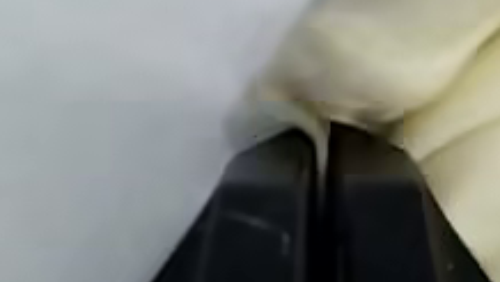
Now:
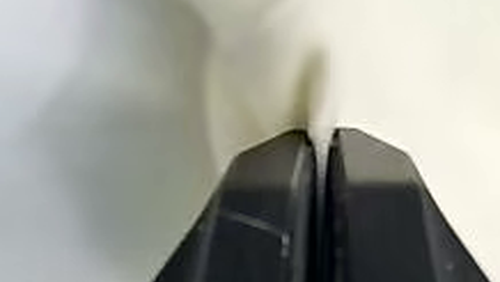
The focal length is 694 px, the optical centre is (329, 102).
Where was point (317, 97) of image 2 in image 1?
moved
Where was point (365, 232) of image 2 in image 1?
on the gripper
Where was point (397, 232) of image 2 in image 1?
on the gripper
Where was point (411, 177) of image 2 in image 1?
on the gripper
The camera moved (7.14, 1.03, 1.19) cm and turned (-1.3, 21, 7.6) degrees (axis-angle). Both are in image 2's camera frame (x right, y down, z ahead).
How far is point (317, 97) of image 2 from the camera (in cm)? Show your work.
Match in image 1: it moved, so can't triangulate
Depth by eye ≈ 8.8 cm
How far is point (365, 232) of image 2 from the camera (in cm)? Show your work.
Match in image 1: it moves with the camera, so can't triangulate
Depth by eye ≈ 6.8 cm
